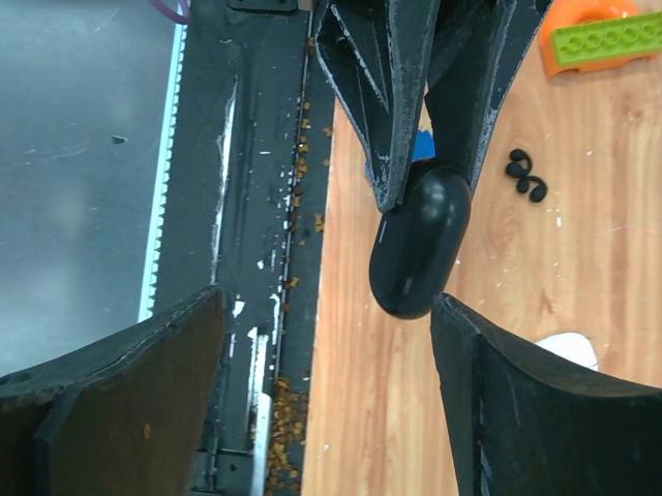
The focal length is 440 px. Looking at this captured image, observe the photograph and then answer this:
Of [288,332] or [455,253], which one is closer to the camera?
[455,253]

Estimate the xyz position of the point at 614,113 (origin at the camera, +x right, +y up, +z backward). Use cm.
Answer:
(26.2, 12.4, -39.7)

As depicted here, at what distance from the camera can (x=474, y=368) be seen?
3.78 inches

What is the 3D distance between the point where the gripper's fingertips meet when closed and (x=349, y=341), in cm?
25.8

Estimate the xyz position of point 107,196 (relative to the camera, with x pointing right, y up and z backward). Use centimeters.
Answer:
(-21.1, 4.8, -42.4)

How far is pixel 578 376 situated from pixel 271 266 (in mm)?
350

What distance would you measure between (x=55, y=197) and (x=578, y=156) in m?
0.492

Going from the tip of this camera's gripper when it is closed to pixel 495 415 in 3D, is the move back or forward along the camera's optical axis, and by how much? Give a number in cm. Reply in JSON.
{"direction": "back", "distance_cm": 6.6}

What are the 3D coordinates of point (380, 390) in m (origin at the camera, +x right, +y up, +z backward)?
(0.044, -0.126, -0.392)

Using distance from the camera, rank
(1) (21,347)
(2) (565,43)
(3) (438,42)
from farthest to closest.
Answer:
(1) (21,347) > (2) (565,43) > (3) (438,42)

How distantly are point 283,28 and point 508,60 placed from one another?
0.331 meters

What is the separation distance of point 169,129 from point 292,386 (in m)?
0.269

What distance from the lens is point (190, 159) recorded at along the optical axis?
0.420 m

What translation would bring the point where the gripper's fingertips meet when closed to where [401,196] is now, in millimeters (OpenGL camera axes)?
(28, 36, -13)

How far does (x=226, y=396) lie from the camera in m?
0.402

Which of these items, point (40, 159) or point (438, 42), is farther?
point (40, 159)

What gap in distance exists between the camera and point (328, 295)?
0.403 m

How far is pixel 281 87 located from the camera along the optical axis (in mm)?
423

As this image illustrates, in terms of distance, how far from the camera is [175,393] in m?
0.105

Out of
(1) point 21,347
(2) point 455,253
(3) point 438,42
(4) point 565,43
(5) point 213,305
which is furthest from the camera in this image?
(1) point 21,347

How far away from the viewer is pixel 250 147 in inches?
16.52

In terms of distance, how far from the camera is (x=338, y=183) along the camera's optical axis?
41.1 centimetres

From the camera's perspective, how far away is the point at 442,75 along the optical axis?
181 mm

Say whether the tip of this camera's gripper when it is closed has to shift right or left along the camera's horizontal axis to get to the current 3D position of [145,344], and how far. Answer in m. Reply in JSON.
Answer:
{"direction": "left", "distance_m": 0.039}

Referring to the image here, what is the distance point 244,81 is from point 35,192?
227 millimetres

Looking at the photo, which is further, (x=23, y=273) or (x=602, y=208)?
(x=23, y=273)

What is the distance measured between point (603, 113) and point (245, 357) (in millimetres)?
397
